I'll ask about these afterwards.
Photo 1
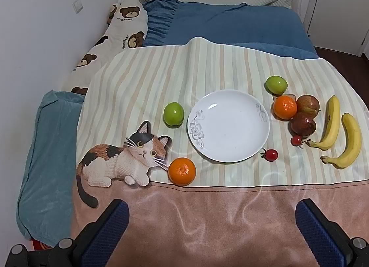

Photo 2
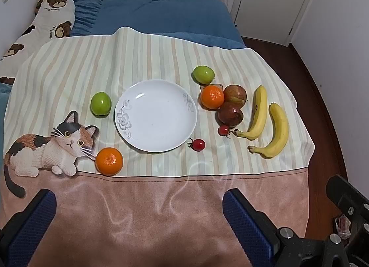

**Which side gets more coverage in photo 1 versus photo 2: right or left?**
left

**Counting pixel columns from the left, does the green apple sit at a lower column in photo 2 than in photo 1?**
yes

